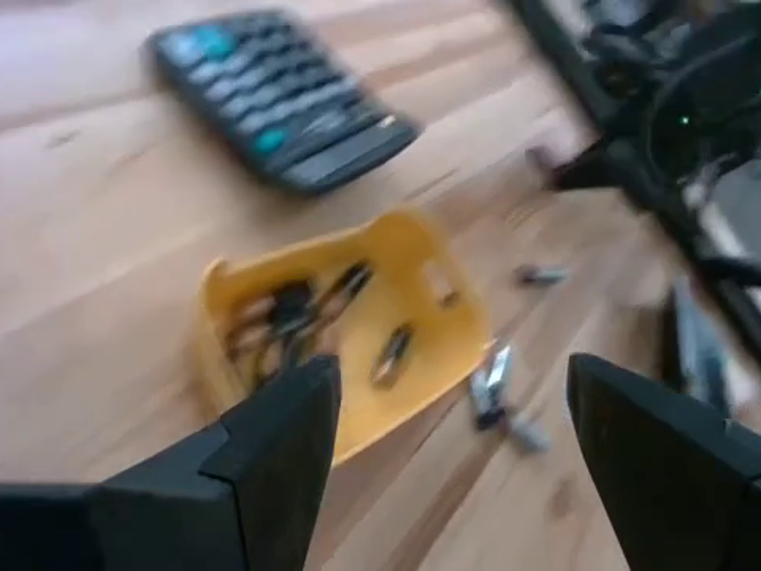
Operator: tcp to the yellow tray near (419, 294) along the approach axis, how far
Robot: 0.213 meters.
Operator: how much left or right till im lined up with the yellow tray near (419, 294)
Robot: 0.008 meters left.
